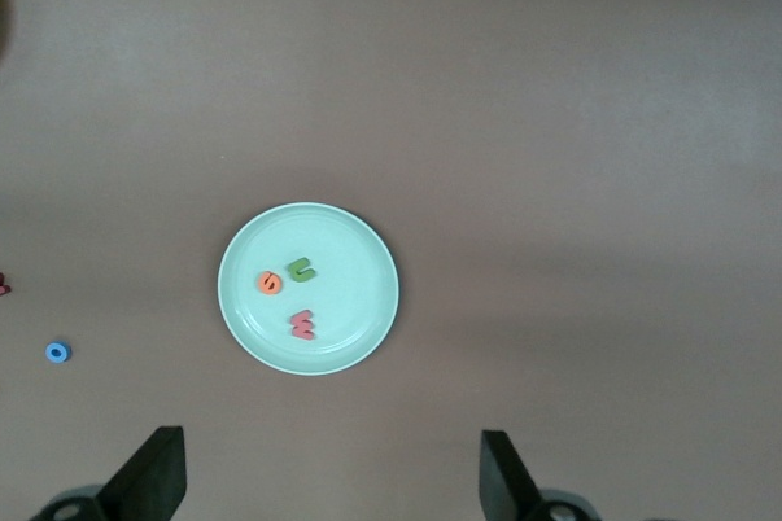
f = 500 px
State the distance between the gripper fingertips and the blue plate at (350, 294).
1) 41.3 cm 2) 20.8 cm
1
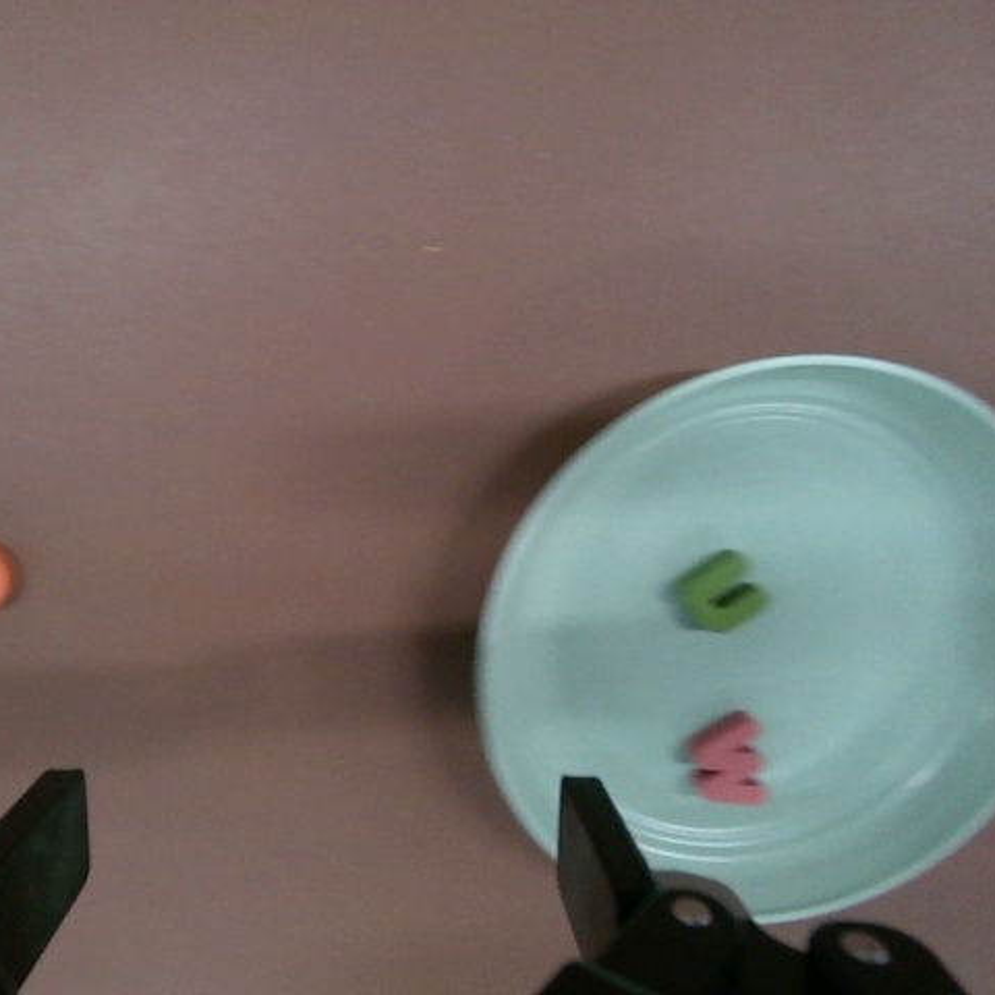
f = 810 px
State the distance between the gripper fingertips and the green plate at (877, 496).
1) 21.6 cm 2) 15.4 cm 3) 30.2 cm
1
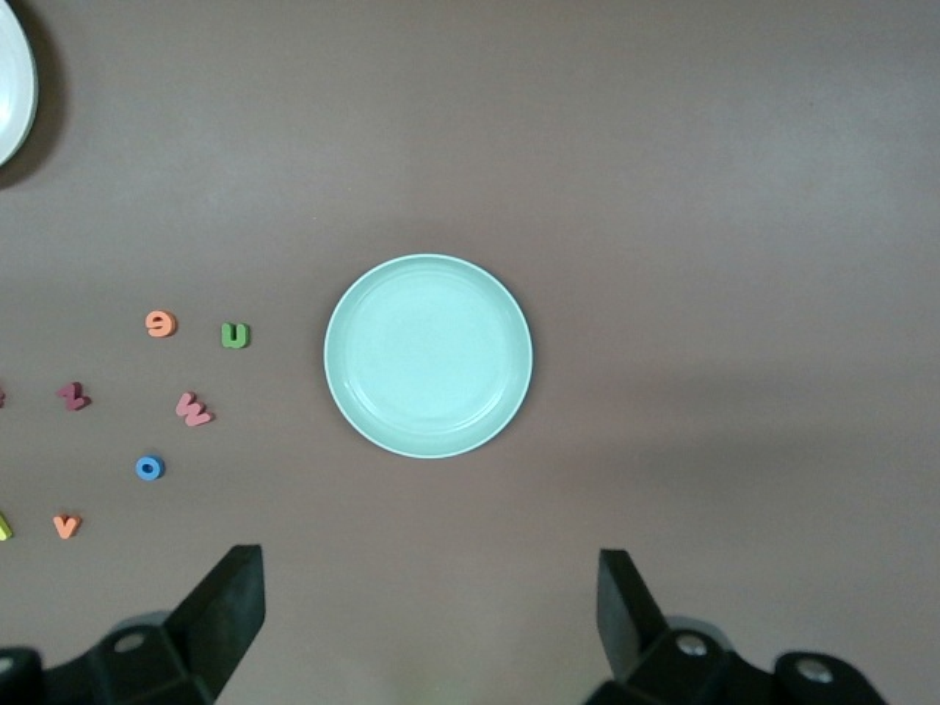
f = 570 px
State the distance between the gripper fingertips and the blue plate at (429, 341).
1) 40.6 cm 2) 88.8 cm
1
